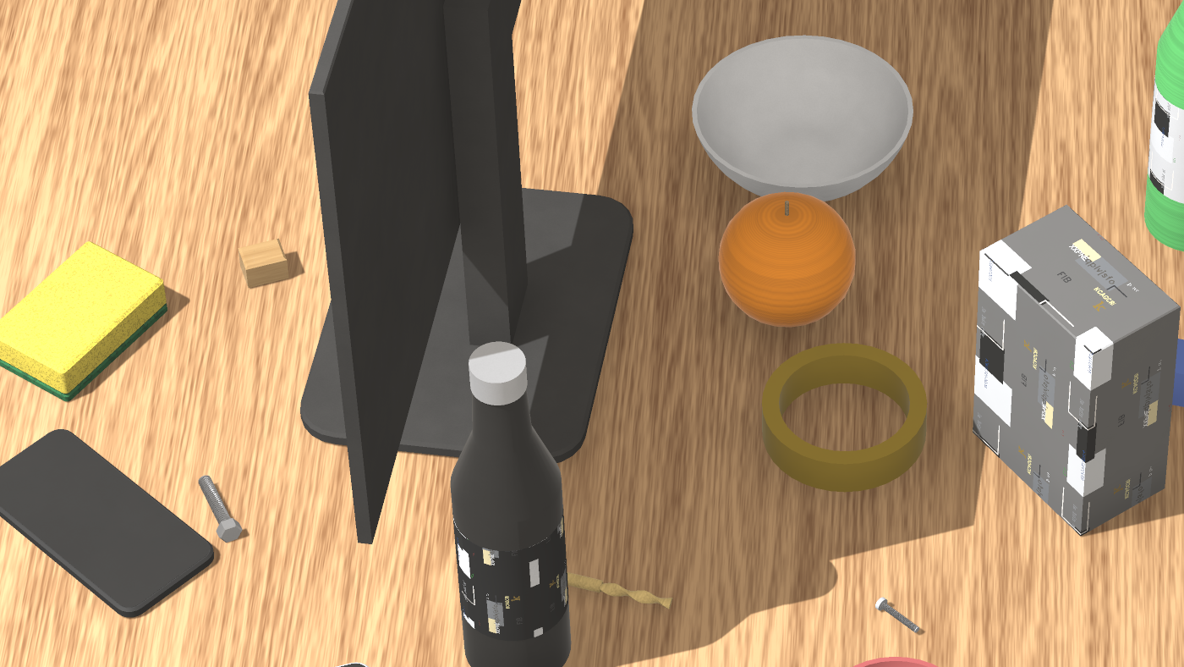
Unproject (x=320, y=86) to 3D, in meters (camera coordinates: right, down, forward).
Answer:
(-0.132, -0.120, 2.169)

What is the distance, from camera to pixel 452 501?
2391 mm

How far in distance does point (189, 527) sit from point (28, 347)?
164mm

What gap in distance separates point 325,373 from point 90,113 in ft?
0.948

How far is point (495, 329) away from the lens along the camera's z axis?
262.7 cm

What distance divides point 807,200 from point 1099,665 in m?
0.345

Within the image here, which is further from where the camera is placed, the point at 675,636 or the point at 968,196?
the point at 968,196

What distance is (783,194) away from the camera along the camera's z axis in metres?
2.633

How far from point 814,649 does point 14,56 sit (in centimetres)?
70.8

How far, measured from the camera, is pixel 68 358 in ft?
8.594

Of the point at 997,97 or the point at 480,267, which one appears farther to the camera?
the point at 997,97

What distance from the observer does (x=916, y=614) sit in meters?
2.496

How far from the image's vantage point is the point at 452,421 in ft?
8.521

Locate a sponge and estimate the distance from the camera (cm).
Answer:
(79, 321), 264.0 cm

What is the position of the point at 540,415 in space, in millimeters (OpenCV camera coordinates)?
(-30, 48, 2598)

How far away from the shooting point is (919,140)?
276.2cm

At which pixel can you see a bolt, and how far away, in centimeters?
(220, 511), 255.6 centimeters

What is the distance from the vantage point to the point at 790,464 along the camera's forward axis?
2564 mm
